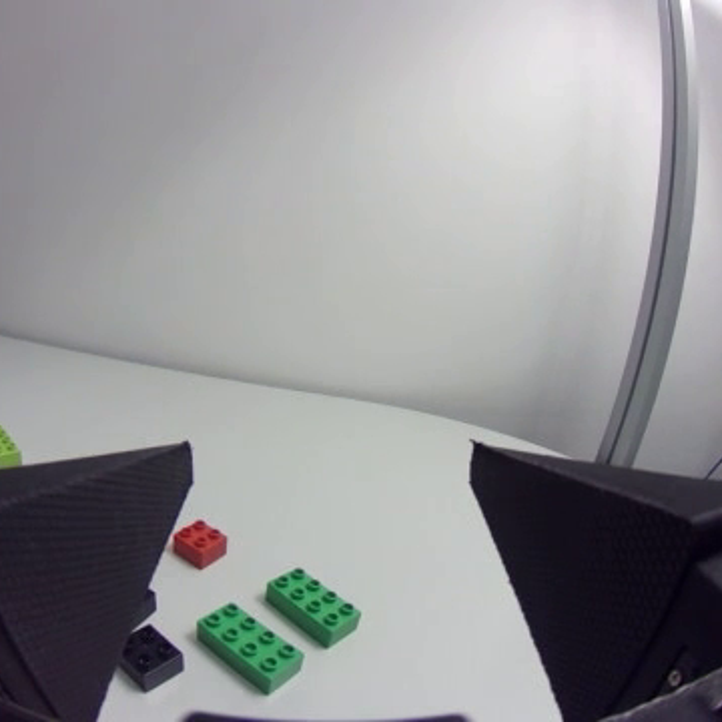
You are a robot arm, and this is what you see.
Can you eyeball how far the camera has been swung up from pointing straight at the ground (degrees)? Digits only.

77

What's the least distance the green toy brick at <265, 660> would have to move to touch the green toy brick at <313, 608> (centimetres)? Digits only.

3

